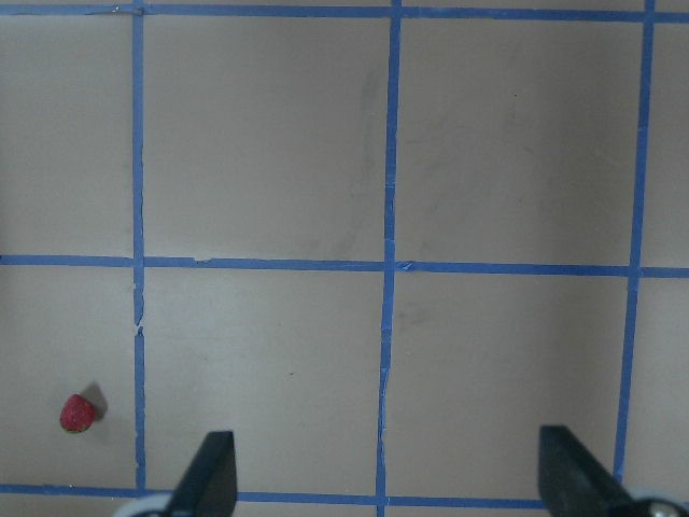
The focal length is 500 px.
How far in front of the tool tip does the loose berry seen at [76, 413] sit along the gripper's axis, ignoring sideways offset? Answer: That'd be 0.297 meters.
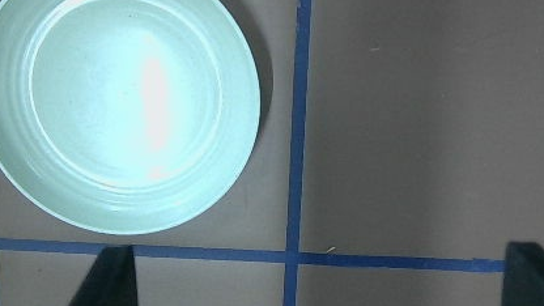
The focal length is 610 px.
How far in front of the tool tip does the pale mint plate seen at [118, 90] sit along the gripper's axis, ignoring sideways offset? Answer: That'd be 0.274 meters.
